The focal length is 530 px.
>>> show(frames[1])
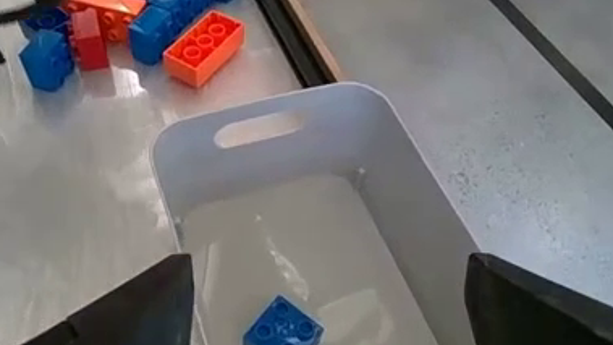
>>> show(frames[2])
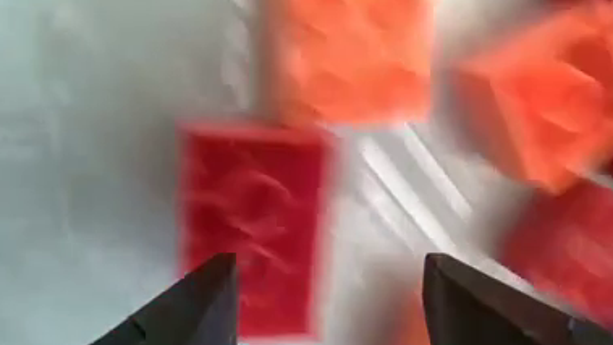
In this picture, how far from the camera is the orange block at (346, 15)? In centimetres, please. Roughly 11cm from the viewpoint.
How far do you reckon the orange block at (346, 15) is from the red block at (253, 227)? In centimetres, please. Somewhere around 5cm.
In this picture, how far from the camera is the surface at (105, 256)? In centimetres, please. That's 13cm.
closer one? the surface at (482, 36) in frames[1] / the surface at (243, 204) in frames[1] Should be the surface at (243, 204) in frames[1].
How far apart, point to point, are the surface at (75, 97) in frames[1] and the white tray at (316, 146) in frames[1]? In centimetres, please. Around 20cm.
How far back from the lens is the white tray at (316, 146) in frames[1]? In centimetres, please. Roughly 33cm.
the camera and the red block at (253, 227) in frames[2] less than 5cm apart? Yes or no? no
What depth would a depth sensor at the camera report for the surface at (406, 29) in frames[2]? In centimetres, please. The surface at (406, 29) in frames[2] sits about 12cm away.
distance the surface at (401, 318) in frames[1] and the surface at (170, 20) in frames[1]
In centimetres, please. 28cm or so.
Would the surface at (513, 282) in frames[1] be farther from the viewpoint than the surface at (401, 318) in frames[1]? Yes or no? no
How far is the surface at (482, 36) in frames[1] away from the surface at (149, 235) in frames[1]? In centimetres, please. Best guess: 167cm.
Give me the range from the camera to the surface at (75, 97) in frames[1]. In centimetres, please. I'd estimate 39cm.
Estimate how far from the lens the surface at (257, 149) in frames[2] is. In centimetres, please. 11cm, roughly.
